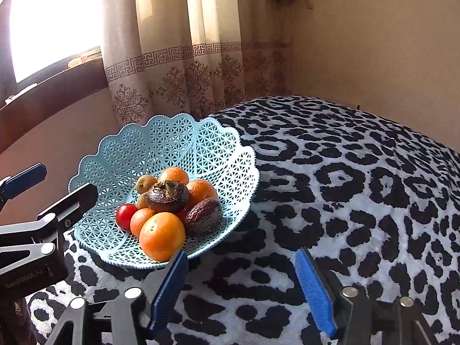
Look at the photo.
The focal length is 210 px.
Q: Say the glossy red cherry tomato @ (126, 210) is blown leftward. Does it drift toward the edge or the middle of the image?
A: the edge
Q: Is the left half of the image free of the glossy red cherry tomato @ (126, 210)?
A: no
